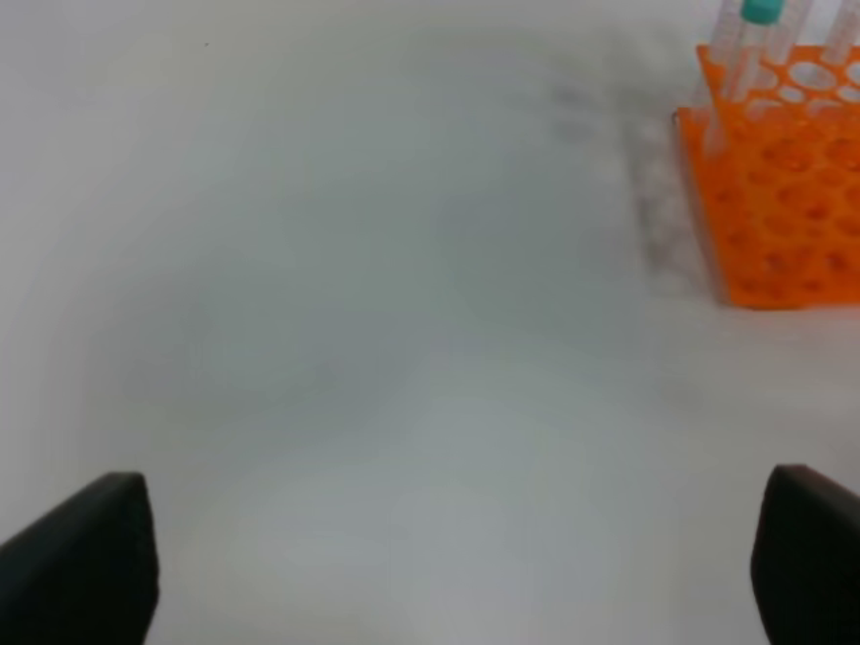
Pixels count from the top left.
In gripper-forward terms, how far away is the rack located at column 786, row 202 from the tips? Around 33.6 cm.
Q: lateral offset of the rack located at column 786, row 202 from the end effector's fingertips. Right: 18.9 cm.
